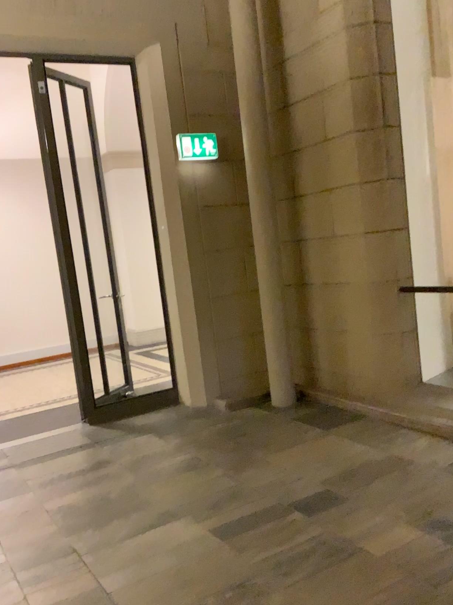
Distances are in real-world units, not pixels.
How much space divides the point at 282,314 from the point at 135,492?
2073mm

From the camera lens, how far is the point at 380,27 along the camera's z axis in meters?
4.49

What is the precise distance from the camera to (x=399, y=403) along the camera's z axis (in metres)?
4.50

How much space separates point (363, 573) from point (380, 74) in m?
3.59

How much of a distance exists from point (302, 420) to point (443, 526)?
1.96 meters

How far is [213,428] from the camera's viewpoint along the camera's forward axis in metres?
4.64

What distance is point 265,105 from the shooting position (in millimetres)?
4853

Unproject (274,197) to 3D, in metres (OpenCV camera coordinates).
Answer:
(0.39, -0.86, 4.89)

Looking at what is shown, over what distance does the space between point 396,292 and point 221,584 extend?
9.39 ft

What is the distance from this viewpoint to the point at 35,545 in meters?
3.01

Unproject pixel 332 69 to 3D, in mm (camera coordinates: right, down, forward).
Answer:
(824, -1809, 4640)

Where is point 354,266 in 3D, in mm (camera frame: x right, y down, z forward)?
(1044, -287, 4849)

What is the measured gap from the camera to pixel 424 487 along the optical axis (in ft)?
10.5

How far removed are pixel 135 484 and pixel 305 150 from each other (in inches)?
116

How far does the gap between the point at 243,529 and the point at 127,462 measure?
1.33 m

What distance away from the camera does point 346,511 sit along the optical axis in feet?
9.90

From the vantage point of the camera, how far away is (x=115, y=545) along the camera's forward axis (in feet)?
9.60

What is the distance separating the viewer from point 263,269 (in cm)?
492
